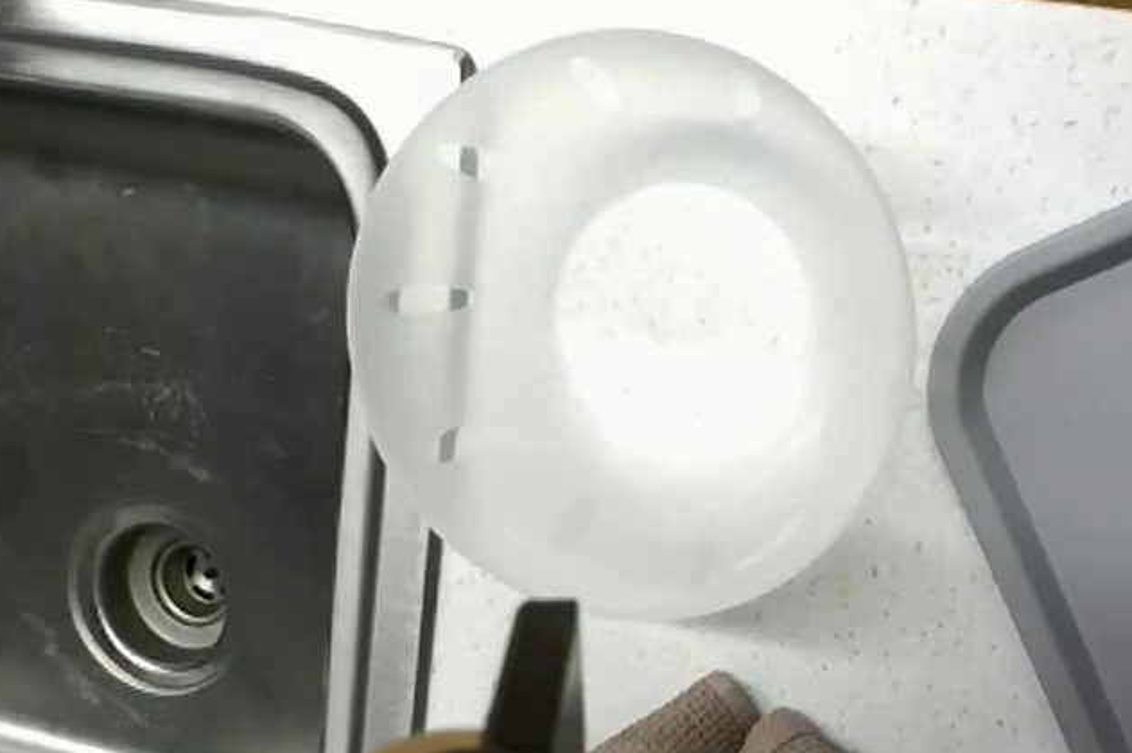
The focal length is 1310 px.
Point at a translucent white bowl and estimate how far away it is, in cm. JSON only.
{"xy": [632, 312], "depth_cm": 53.0}
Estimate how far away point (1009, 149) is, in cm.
48.4
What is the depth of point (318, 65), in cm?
54.1
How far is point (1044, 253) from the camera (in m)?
0.47
